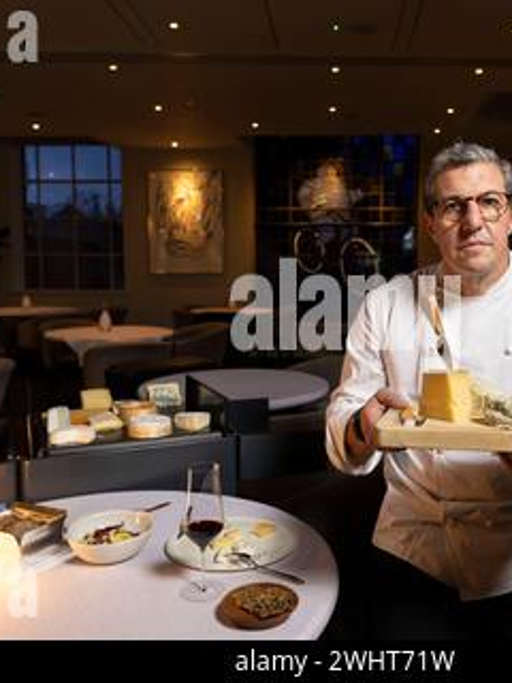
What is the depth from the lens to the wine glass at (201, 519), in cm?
131.9
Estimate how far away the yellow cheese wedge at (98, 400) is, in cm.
211.9
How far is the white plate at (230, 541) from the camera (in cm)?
132.9
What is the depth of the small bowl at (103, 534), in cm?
133.8
